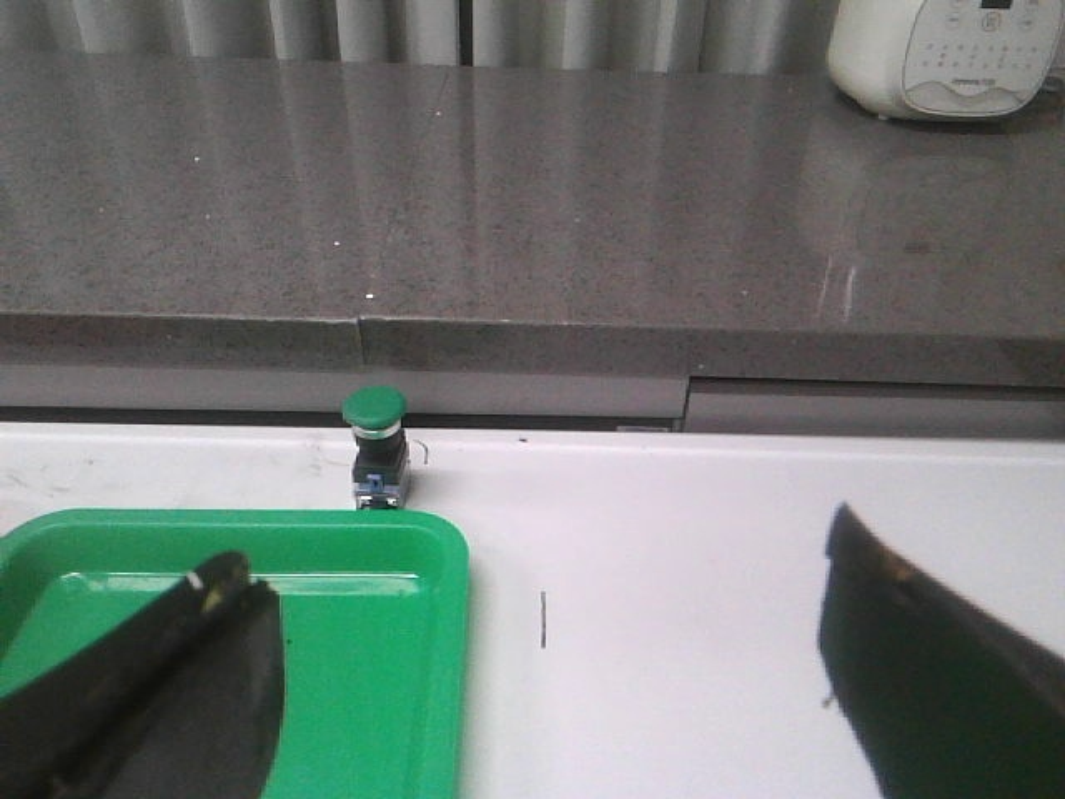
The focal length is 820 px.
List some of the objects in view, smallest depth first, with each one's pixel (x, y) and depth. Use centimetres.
1. green plastic tray: [373, 603], 46.0 cm
2. small bottle with green cap: [375, 413], 48.4 cm

